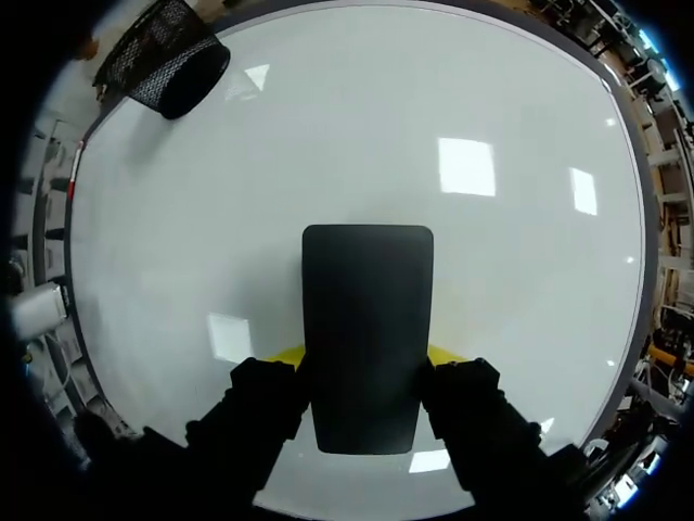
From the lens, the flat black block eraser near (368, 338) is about 0.081 m away.
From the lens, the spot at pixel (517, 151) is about 0.103 m away.
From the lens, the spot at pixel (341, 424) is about 0.082 m away.
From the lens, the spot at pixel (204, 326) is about 0.125 m away.
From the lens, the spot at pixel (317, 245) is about 0.081 m away.
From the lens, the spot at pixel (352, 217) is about 0.113 m away.
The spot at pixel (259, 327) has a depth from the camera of 0.121 m.
